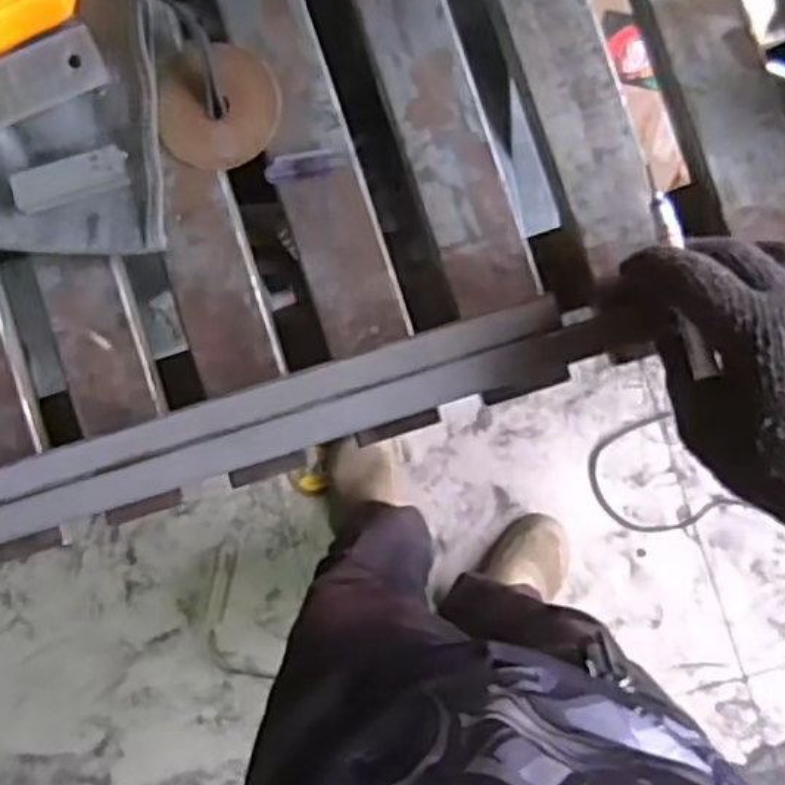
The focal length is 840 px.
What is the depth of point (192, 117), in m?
0.483
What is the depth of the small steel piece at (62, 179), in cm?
48.1
